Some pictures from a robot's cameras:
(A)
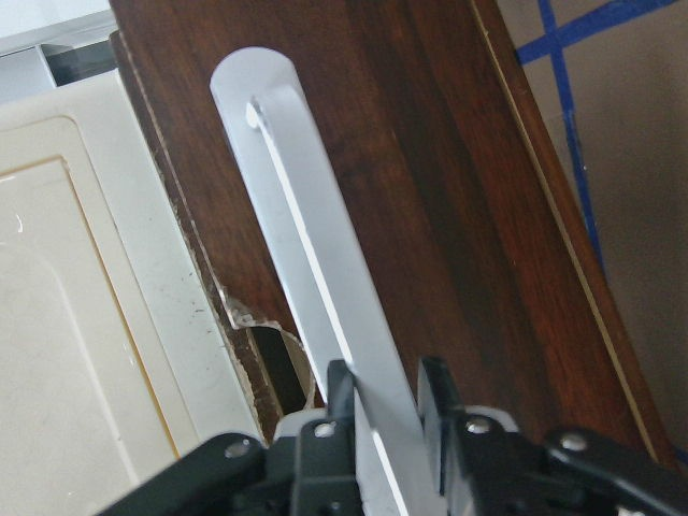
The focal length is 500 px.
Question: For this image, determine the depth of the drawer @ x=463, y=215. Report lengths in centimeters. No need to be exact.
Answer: 28 cm

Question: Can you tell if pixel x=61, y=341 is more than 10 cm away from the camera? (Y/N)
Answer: Y

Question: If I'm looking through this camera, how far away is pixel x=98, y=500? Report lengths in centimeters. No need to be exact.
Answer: 24 cm

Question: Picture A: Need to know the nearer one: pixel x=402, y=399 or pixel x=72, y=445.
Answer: Pixel x=402, y=399

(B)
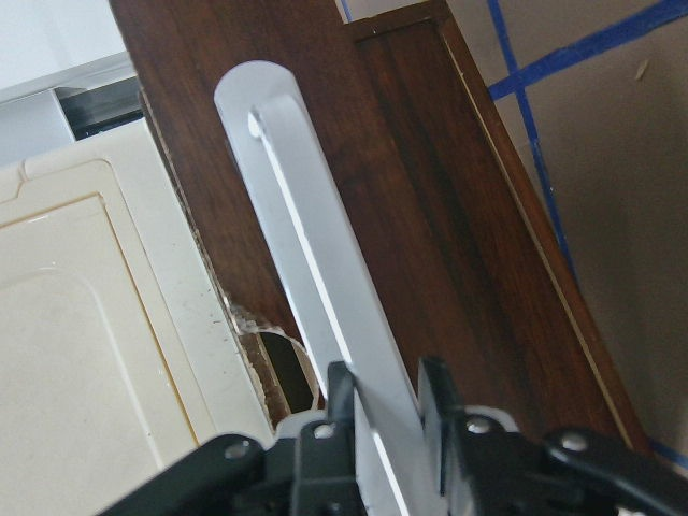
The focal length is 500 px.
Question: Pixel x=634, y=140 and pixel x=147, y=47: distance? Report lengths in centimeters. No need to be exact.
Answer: 21 cm

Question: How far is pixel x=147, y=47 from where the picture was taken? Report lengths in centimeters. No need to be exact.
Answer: 19 cm

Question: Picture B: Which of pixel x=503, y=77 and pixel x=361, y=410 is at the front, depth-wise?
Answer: Pixel x=361, y=410

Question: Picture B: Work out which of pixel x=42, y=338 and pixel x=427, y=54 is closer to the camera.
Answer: Pixel x=42, y=338

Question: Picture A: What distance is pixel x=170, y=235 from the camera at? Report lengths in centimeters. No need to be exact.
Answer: 26 cm

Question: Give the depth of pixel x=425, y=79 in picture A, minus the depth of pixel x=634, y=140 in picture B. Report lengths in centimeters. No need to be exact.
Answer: 5 cm

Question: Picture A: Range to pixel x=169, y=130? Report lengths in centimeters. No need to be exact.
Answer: 25 cm

